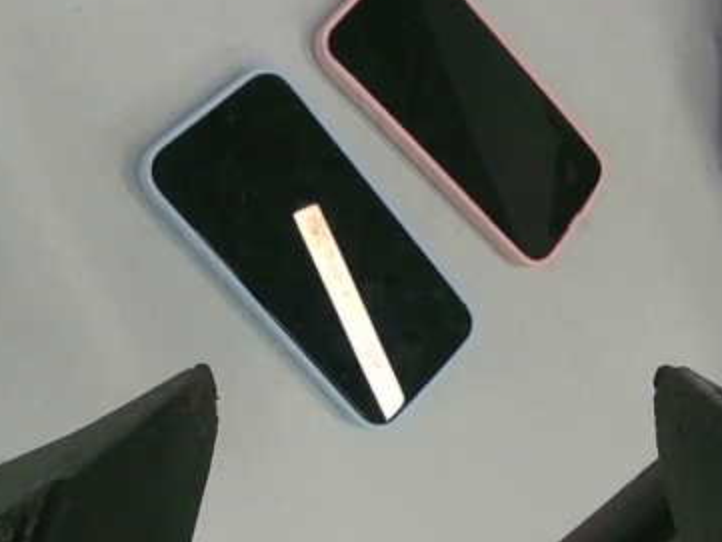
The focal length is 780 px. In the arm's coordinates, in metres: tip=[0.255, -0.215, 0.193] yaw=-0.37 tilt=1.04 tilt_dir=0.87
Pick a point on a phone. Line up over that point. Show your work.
Phone: pixel (419, 59)
Going straight down, the gripper lands at: (213, 369)
Error right in the picture ≈ 0.085 m
Error up in the picture ≈ 0.137 m
Picture right, in the arm's axes = (cos(yaw), sin(yaw)) = (cos(-0.37), sin(-0.37)) = (0.932, -0.362)
Picture up, in the arm's axes = (-sin(yaw), cos(yaw)) = (0.362, 0.932)
Move = error right × picture right + error up × picture up = 0.085 × (0.932, -0.362) + 0.137 × (0.362, 0.932) = (0.129, 0.097) m
Goal = tip + move = (0.255, -0.215) + (0.129, 0.097) = (0.384, -0.118) m
Distance to move = √(0.129² + 0.097²) = 0.161 m
Lined up already (within 0.02 m)? 0.161 ≥ 0.02, so no
